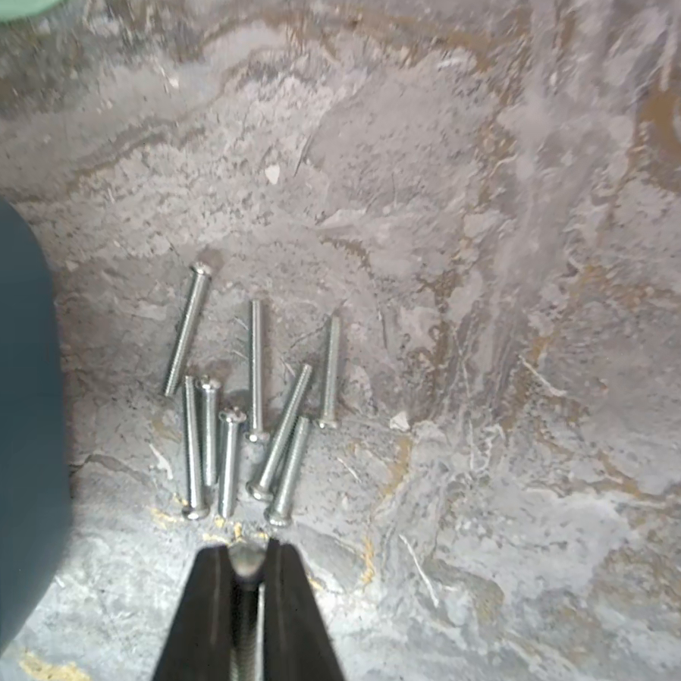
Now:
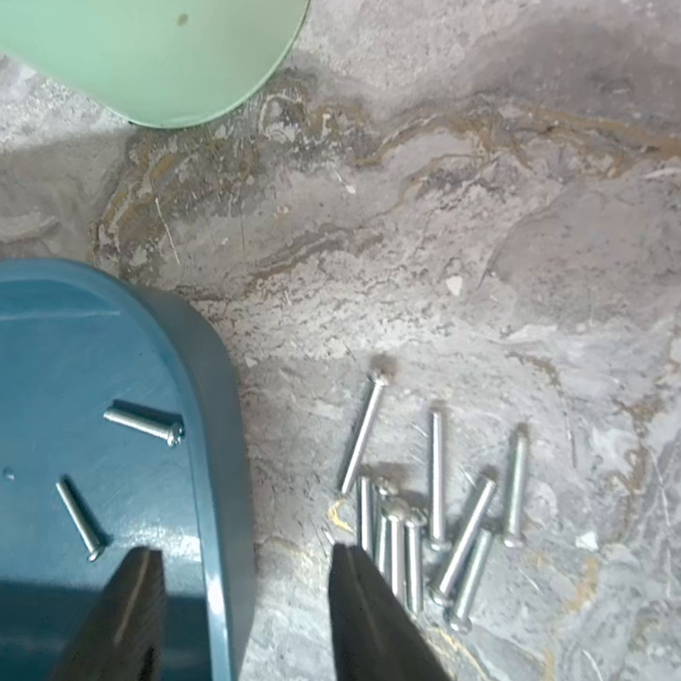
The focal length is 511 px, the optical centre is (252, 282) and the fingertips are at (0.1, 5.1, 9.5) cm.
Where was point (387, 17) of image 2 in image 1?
out of view
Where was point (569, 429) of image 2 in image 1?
[379, 310]
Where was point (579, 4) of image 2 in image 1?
out of view
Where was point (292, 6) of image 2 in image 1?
out of view
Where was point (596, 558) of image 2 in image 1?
[408, 437]
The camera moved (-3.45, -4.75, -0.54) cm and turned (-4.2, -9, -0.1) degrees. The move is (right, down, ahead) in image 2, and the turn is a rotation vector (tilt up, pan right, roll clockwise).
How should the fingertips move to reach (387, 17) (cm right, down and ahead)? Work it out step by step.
Match in image 1: out of view, so can't triangulate
Estimated depth ≈ 17.4 cm
Right of the camera ≈ 4.6 cm
Down from the camera ≈ -8.5 cm
Offset = (right, down, depth) - fingertips = (4.6, -8.5, 17.4) - (0.1, 5.1, 9.5) = (4.5, -13.6, 7.9) cm
Between the fingers? no
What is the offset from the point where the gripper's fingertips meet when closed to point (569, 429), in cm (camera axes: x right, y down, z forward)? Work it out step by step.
Match in image 1: (379, 310)
Lens distortion: small
Without the rotation = (379, 310) rotated by (4.2, 9, 0.1) degrees = (468, 273)
Disparity in y = 273 - 429 = -156 px
Pixels from centre = 273 - 282 = -9 px
Depth = (focal length · move down - pixels from centre · move ahead) / disparity = (511 · (-4.75) - (-9) · (-0.54)) / (-156) = (-2427.25 - 4.86) / (-156) = -2432.11 / (-156) = 15.6 cm
Right of the camera ≈ 9.7 cm
Down from the camera ≈ 4.2 cm
Offset = (right, down, depth) - fingertips = (9.7, 4.2, 15.6) - (0.1, 5.1, 9.5) = (9.6, -0.9, 6.1) cm
Between the fingers? no
